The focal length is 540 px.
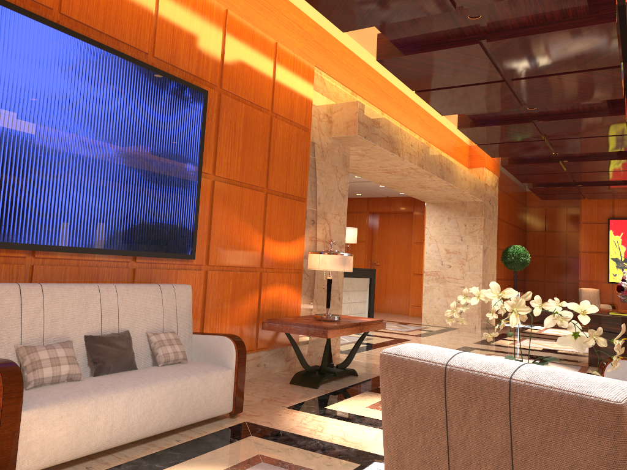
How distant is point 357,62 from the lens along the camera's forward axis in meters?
7.30

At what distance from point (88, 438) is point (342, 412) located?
2027 mm

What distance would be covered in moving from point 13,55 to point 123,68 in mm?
810

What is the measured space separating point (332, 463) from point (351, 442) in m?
0.43

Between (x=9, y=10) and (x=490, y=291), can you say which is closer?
(x=490, y=291)

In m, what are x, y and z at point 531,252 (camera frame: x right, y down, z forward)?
(7.09, 1.27, 17.62)

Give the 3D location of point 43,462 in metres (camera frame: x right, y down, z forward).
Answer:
(-1.33, 1.22, 2.66)

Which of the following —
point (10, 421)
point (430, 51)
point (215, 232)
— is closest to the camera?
point (10, 421)

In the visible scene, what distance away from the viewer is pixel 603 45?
4943 mm

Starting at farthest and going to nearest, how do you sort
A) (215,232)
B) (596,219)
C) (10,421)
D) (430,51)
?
(596,219) → (430,51) → (215,232) → (10,421)

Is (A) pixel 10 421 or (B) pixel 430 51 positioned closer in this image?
(A) pixel 10 421

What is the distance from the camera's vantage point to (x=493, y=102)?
6736 millimetres

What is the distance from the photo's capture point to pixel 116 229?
152 inches

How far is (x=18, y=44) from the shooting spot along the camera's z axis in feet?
10.7

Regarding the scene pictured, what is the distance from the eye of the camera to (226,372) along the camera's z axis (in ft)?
12.6

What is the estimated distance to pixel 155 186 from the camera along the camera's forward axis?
13.7 feet

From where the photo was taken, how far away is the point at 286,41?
5.86 metres

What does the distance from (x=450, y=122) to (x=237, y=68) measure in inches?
268

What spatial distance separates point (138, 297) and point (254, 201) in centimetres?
184

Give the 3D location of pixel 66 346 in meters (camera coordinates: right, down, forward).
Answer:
(-1.42, 0.77, 3.13)

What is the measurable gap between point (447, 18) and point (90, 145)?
10.4 feet

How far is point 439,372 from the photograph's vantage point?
3.74 ft
